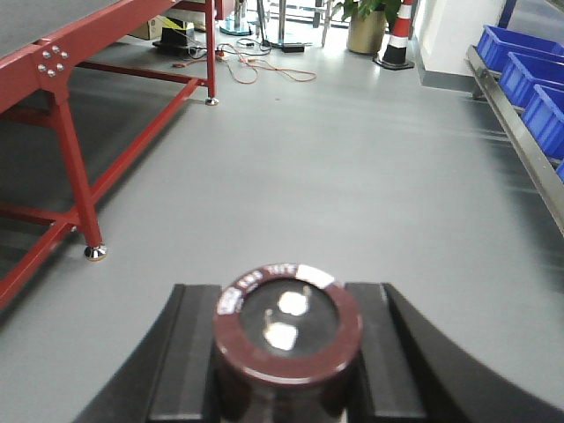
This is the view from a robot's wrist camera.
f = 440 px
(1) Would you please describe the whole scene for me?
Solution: The view looks across a smooth grey floor in what seems to be a workshop or lab, with a red metal frame on the left and blue containers along the right. A plant pot, a striped cone and some cables are near the back. In the foreground, a dark gripper is at a shiny, dark reddish-brown rounded object.
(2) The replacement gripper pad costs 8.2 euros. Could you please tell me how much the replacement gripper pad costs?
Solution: 8.2 euros
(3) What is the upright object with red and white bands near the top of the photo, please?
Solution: A traffic cone
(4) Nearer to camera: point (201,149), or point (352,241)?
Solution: point (352,241)
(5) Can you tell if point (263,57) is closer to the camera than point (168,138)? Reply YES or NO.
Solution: NO
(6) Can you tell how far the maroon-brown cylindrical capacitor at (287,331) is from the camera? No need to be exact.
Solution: 0.1 metres
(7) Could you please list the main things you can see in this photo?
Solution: Red metal frame, blue bins, potted plant, striped cone, gripper, dark rounded object
